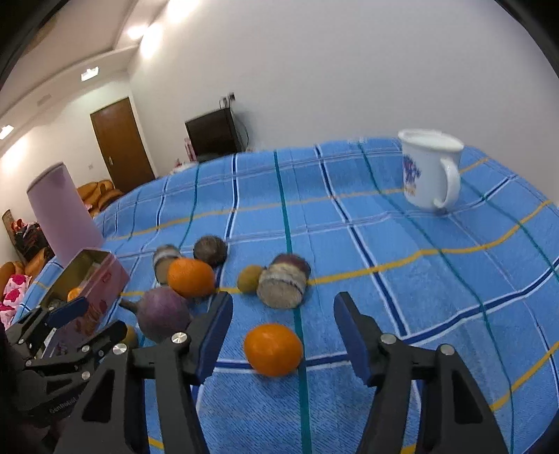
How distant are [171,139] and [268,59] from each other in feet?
6.919

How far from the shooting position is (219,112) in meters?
1.515

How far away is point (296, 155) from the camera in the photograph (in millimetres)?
350

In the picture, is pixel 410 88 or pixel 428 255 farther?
pixel 410 88

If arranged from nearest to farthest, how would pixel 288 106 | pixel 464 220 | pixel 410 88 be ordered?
pixel 464 220 < pixel 410 88 < pixel 288 106

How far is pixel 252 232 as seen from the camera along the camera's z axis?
0.895 feet

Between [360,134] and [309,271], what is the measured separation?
4.037 ft

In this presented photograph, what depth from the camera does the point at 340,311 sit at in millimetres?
103

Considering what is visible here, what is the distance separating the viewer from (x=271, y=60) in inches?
43.33

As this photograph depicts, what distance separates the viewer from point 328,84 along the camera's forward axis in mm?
1022

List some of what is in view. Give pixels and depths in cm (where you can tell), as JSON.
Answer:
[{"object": "small orange", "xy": [273, 349], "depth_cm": 11.9}, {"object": "pink kettle", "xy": [65, 213]}, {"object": "white mug", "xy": [428, 171], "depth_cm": 21.3}]

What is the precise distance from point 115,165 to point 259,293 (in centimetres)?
453.1

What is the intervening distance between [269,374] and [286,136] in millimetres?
1592

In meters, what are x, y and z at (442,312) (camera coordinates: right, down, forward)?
(0.126, 0.056, 0.126)

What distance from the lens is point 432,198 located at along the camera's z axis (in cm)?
23.2

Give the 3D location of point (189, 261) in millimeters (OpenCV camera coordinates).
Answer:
(-87, 19, 188)

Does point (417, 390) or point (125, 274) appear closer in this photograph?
point (417, 390)

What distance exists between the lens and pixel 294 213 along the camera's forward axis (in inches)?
11.50
